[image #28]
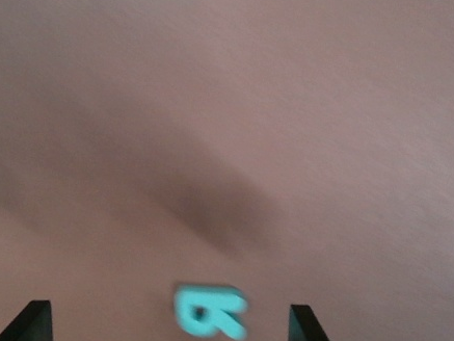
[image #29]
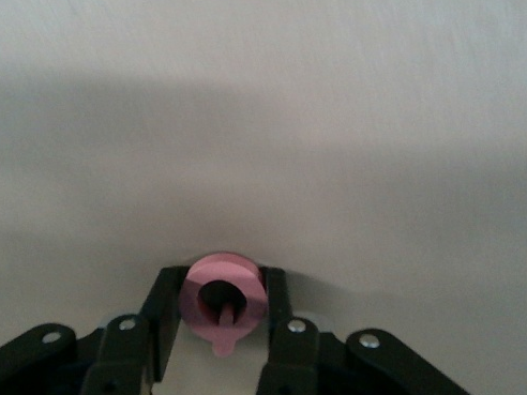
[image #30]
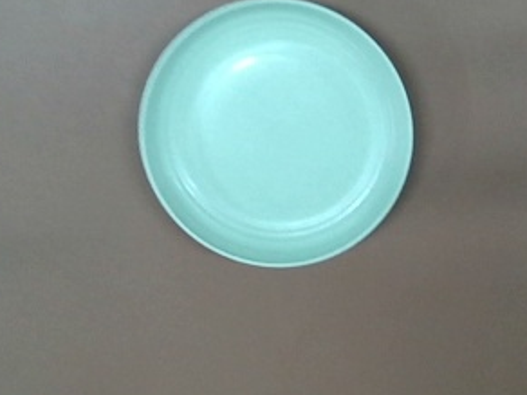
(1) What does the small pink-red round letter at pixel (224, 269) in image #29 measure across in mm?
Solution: About 32 mm, judging by the image.
